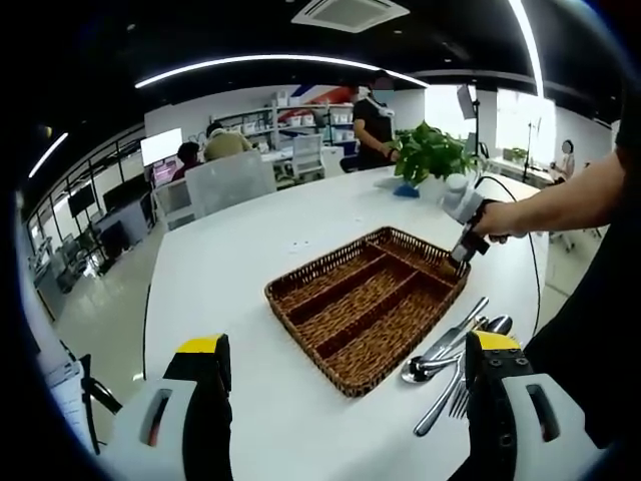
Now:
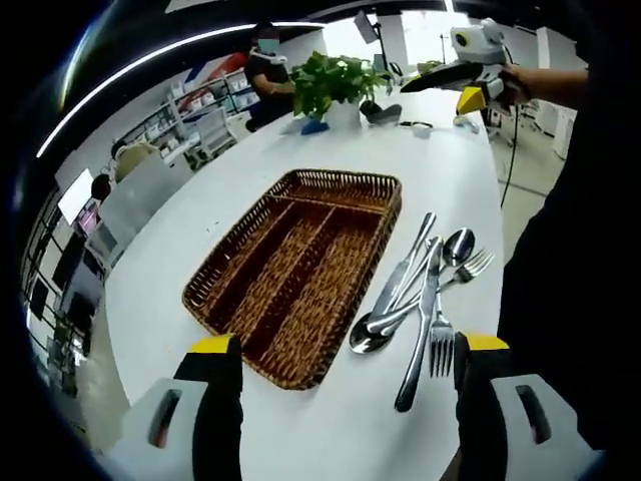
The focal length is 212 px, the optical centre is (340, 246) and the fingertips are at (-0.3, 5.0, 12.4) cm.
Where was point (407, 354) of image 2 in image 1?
[437, 394]
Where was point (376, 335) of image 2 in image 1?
[420, 372]
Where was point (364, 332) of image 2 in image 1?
[412, 368]
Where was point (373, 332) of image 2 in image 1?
[419, 369]
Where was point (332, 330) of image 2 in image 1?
[388, 359]
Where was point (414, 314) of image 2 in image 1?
[452, 366]
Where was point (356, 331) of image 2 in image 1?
[407, 365]
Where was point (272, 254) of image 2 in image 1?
[355, 287]
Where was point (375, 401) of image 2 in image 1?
[402, 420]
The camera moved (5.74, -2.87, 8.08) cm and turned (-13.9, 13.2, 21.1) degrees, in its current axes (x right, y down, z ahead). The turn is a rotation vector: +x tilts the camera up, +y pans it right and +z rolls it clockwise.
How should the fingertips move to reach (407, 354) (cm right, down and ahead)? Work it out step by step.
In image 1: (437, 394)
Lens distortion: too large to triangulate
Depth by eye ≈ 20.9 cm
Right of the camera ≈ 7.5 cm
Down from the camera ≈ 12.2 cm
From the fingertips = (right, down, depth) - fingertips = (7.5, 12.2, 20.9) - (-0.3, 5.0, 12.4) = (7.8, 7.2, 8.5) cm
Between the fingers? no
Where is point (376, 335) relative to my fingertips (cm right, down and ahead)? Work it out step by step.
In image 1: (420, 372)
Lens distortion: too large to triangulate
Depth by eye ≈ 22.7 cm
Right of the camera ≈ 4.0 cm
Down from the camera ≈ 10.2 cm
From the fingertips = (right, down, depth) - fingertips = (4.0, 10.2, 22.7) - (-0.3, 5.0, 12.4) = (4.3, 5.2, 10.3) cm
Between the fingers? no
